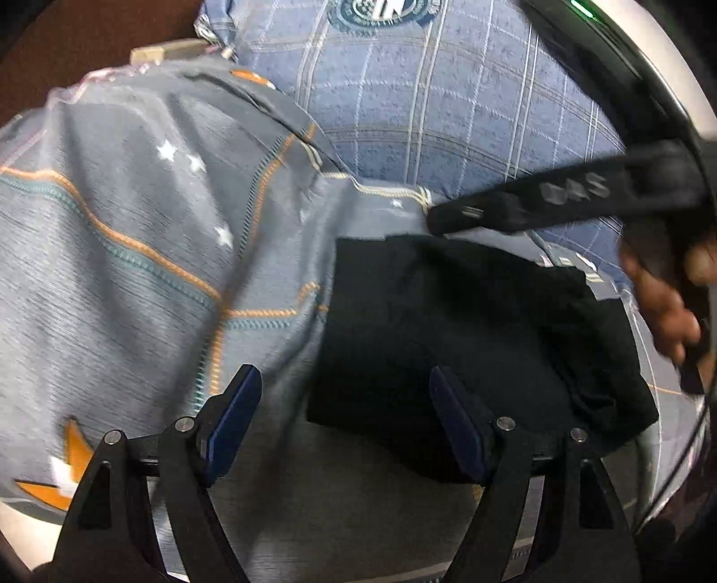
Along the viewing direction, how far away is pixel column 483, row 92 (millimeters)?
269mm
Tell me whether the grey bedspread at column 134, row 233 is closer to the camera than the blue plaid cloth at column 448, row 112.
yes
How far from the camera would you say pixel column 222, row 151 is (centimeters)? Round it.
18cm
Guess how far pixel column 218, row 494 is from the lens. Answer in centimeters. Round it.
9cm
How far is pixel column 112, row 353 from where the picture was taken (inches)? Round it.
3in
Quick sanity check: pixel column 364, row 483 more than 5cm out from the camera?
yes
